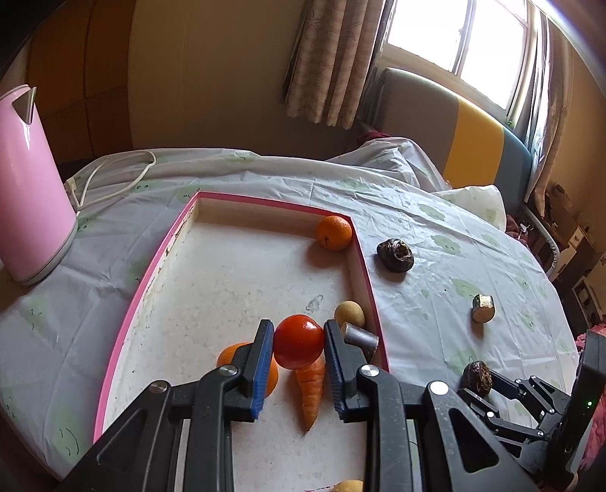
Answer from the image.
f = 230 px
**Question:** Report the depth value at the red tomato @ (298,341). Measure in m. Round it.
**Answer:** 0.11 m

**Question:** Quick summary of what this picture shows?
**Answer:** A black gripper holds a round red item over a pink-rimmed white tray with other produce-like items, on a cloth-covered table by a window.

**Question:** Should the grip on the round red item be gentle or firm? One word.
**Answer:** Gentle

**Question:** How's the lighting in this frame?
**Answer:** Bright window, dim room corners

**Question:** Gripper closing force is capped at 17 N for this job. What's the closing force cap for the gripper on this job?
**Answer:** The closing force is capped at 17 N.

